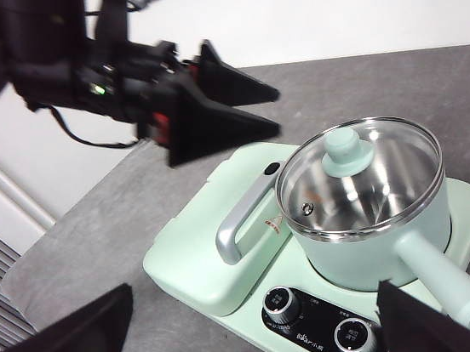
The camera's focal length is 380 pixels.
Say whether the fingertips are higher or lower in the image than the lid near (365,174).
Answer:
The fingertips are lower in the image.
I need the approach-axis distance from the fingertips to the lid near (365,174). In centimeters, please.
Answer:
The lid near (365,174): 22.5 cm.
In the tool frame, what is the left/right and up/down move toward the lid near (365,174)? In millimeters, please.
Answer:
Go 99 mm right and 29 mm down.
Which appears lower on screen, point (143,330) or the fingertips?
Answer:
Point (143,330) is lower in the photo.
